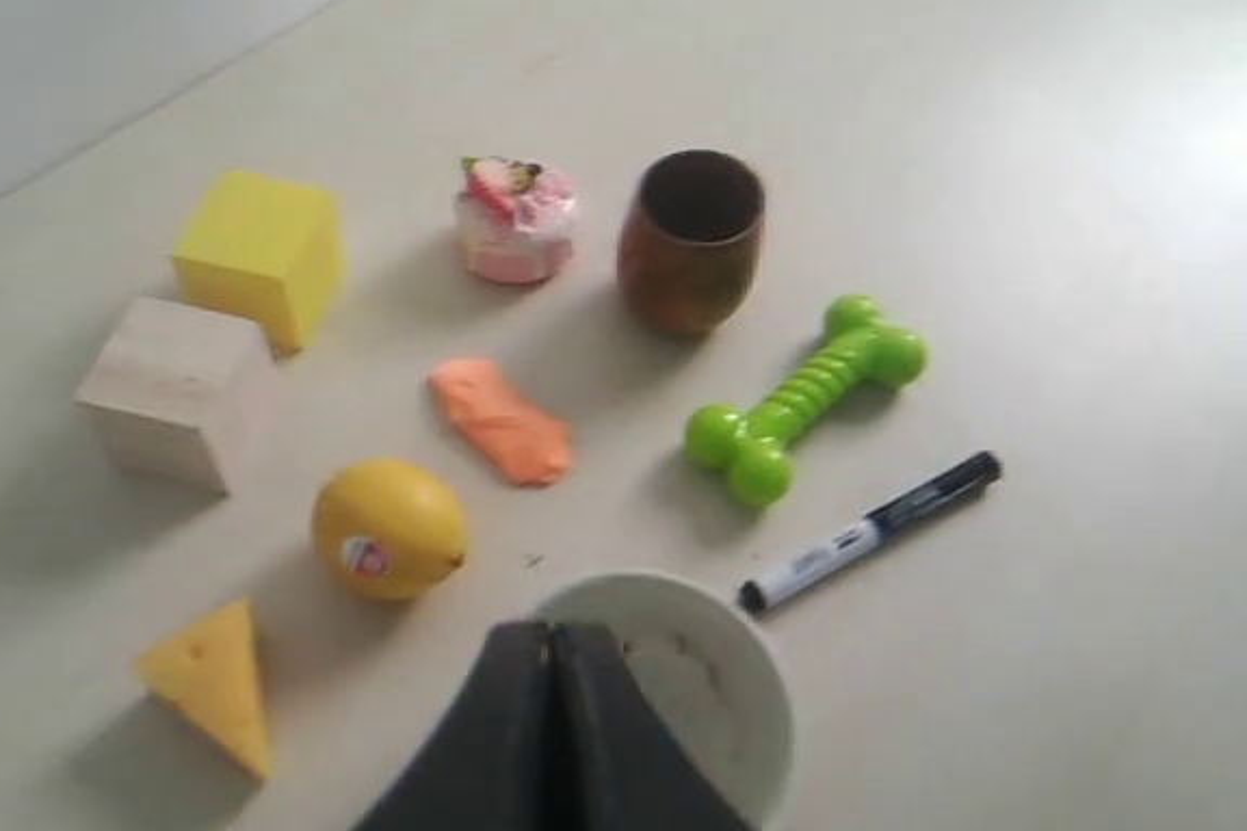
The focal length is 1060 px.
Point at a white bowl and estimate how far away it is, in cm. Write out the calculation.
Location: (717, 674)
Edges: (598, 576), (791, 763)
Apparent size = sqrt((791 - 598)^2 + (763 - 576)^2) = 269 px
True size: about 10.3 cm
Distance from the camera = focal length * true size / apparent size = 1060 * 10.3 / 269 = 40.6 cm
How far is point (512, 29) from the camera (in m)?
0.70
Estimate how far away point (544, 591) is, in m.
0.49
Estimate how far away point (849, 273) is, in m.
0.59
